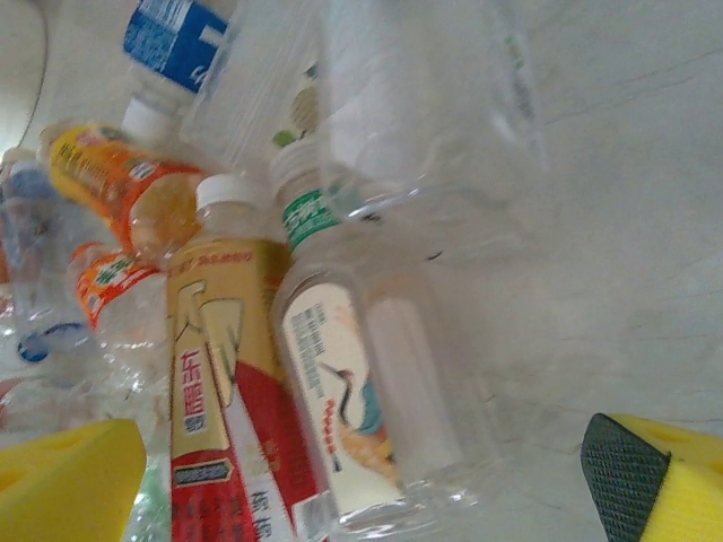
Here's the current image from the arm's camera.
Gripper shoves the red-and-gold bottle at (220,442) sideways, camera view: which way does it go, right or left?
left
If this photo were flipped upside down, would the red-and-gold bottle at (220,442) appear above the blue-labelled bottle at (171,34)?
yes
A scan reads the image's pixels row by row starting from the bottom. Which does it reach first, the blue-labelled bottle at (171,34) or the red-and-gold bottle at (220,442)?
the red-and-gold bottle
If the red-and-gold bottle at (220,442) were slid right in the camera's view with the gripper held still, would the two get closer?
yes
